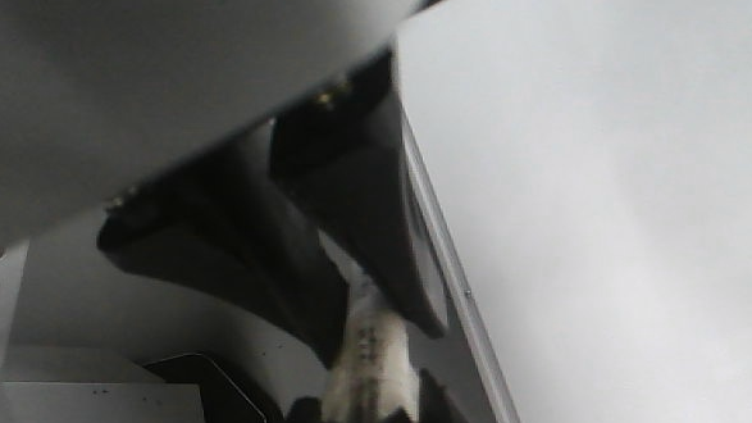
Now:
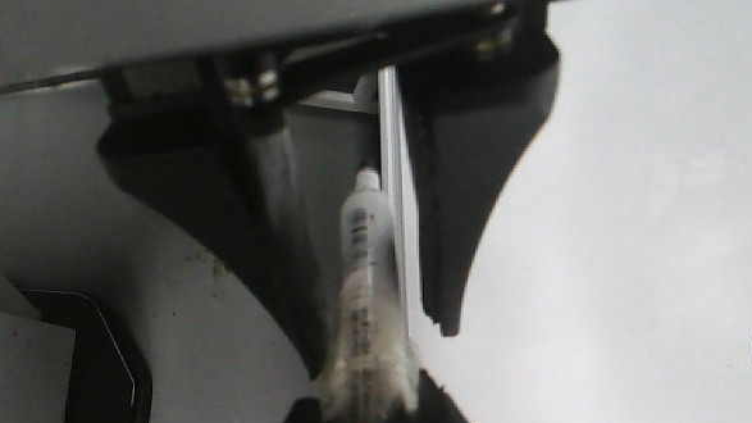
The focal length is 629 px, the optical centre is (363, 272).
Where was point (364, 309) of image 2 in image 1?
moved
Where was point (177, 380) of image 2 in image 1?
hidden
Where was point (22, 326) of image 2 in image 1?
[149, 390]
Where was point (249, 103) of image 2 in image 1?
moved
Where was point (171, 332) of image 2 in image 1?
[284, 364]
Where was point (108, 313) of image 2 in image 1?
[223, 363]
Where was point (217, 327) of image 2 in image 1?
hidden
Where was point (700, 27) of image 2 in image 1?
out of view
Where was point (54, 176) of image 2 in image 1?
hidden
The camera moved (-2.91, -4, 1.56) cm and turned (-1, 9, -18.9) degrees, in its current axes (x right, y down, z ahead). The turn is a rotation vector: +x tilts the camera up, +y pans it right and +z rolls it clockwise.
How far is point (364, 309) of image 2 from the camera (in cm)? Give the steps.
In image 1: it moved, so can't triangulate
Depth by eye ≈ 14.0 cm
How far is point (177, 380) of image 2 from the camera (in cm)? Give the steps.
In image 1: hidden, so can't triangulate
Depth by eye ≈ 102.2 cm
